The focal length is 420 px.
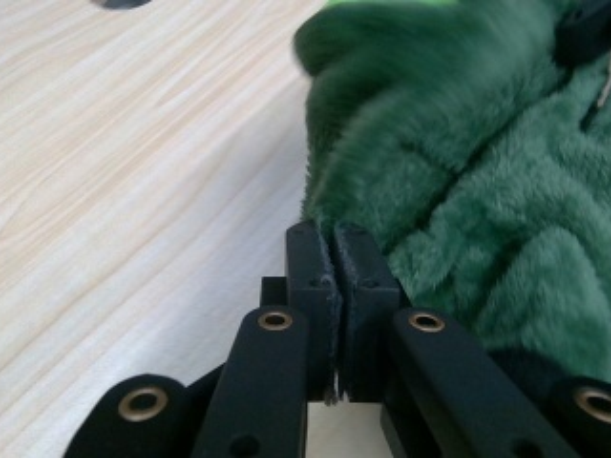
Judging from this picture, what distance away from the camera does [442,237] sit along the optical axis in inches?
4.71

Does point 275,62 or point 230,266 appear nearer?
point 230,266

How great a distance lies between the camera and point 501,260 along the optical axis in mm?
112

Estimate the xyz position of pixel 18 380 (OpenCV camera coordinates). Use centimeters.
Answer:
(-10.9, 5.8, 15.2)

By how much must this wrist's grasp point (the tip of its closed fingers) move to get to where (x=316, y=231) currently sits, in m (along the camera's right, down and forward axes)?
(-0.002, -0.007, 0.000)

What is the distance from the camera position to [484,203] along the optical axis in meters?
0.117

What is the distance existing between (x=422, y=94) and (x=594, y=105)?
73 mm

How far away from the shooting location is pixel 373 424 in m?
0.150

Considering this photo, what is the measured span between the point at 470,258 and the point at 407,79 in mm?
55

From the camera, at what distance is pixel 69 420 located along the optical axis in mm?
147

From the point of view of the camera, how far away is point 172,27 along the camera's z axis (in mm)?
248

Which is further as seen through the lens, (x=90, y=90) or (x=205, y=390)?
(x=90, y=90)

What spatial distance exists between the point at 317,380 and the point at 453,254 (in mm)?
59

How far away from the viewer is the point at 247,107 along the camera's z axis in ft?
0.720

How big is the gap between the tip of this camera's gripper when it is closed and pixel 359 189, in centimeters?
2.5

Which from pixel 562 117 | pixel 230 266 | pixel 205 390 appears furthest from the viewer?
pixel 230 266

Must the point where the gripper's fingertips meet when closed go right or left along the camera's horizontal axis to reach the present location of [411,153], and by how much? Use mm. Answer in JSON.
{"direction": "right", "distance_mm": 27}

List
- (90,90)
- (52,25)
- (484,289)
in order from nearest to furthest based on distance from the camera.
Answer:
(484,289) < (90,90) < (52,25)

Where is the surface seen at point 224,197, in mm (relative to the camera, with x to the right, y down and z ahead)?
(-38, -15, 193)

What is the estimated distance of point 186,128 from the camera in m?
0.212

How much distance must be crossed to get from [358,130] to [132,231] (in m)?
0.114

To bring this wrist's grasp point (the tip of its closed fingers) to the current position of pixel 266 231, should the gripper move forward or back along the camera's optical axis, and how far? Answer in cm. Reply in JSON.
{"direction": "forward", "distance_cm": 7.1}

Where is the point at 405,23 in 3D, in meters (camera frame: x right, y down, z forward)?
(0.030, -0.061, 0.124)

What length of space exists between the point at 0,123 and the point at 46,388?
14.5cm

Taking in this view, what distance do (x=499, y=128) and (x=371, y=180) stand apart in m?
0.049

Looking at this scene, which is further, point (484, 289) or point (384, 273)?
point (484, 289)

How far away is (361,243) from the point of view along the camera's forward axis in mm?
99
